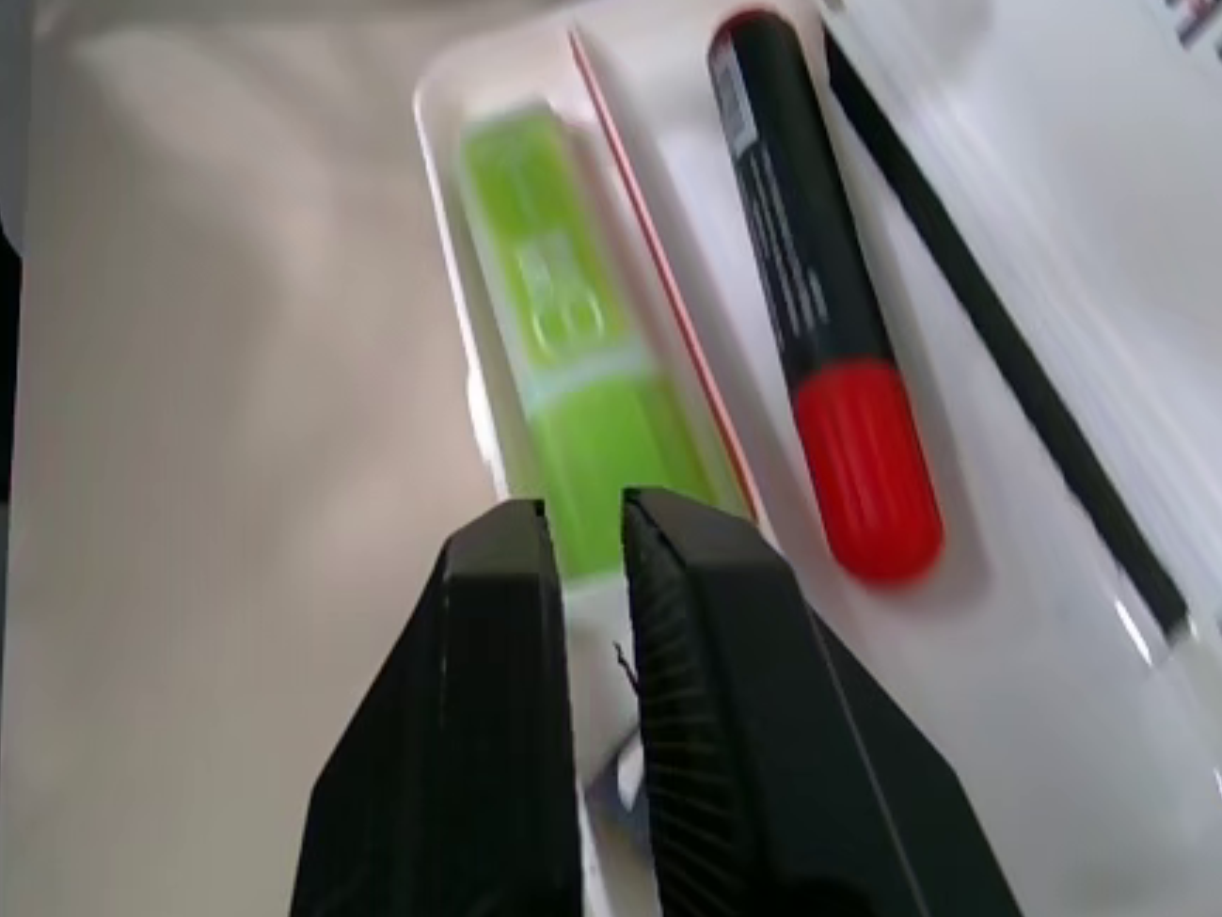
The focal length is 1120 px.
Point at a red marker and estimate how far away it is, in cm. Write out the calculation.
Position in the image: (853, 410)
Edge pixels: (770, 312), (871, 284)
Span in pixels = √((871 - 770)² + (312 - 284)²) = 105 px
Actual span ≈ 1.6 cm
Depth = focal length × actual span / span in pixels = 1120 × 1.6 / 105 = 17.1 cm
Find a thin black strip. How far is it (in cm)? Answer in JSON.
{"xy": [1048, 416], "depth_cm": 16.1}
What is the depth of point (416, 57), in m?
0.25
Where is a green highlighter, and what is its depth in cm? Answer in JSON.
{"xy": [608, 424], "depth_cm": 16.9}
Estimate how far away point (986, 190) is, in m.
0.17
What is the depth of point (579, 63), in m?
0.22
